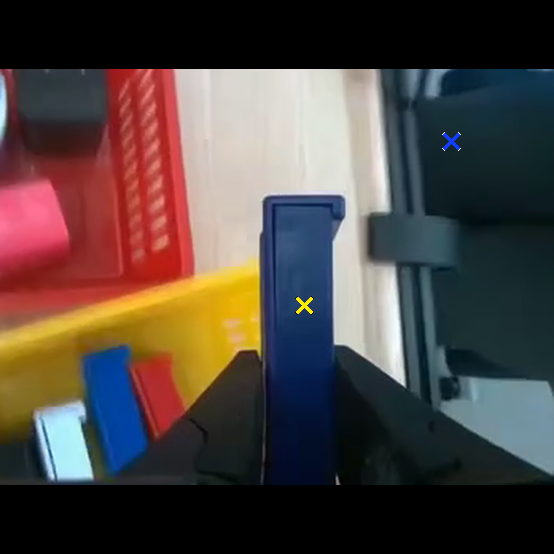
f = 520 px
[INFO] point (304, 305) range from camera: 10 centimetres
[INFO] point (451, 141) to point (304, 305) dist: 68 centimetres
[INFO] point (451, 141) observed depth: 71 centimetres
